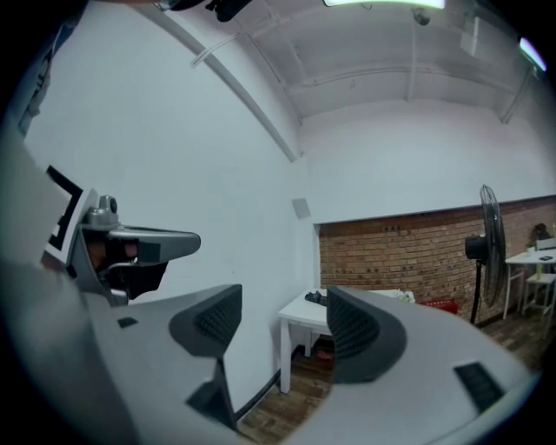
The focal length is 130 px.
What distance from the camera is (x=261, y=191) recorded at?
2.870ft

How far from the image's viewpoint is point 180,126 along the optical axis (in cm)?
39.0

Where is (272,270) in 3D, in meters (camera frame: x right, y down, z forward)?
(-0.065, 0.339, 0.869)

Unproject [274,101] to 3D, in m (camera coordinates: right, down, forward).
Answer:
(-0.079, -1.252, 1.068)

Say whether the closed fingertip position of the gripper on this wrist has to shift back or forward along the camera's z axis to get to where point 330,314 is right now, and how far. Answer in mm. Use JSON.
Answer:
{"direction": "back", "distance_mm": 28}

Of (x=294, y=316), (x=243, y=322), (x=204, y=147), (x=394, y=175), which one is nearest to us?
(x=204, y=147)

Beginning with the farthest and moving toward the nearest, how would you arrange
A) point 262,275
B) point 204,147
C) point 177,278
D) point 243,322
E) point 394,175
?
1. point 394,175
2. point 262,275
3. point 243,322
4. point 204,147
5. point 177,278

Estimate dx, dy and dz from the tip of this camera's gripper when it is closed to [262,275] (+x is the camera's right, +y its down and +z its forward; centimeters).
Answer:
(-11.1, 27.8, 66.7)

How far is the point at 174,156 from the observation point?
1.255 ft

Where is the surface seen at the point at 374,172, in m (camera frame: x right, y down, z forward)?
(0.975, -0.517, 1.150)

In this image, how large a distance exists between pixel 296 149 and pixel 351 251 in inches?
52.43

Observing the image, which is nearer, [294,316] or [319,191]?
[294,316]

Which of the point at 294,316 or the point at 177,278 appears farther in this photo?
the point at 294,316

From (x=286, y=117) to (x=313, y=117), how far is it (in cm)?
67.4

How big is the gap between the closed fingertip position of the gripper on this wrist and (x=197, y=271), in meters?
0.471

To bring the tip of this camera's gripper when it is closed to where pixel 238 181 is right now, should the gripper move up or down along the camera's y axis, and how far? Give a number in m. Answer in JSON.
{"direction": "up", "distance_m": 0.278}

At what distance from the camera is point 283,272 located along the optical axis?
3.290ft

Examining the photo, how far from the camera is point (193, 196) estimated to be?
454 mm

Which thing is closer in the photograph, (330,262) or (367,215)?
(367,215)

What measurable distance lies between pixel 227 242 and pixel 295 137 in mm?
1602

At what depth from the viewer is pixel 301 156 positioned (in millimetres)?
1602

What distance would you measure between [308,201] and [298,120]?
1.413 meters

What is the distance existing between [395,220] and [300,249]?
105.5 centimetres

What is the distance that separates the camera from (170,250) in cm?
10.1

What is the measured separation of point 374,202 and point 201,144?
1423 millimetres

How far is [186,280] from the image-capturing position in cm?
38.5

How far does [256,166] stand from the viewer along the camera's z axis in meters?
0.851
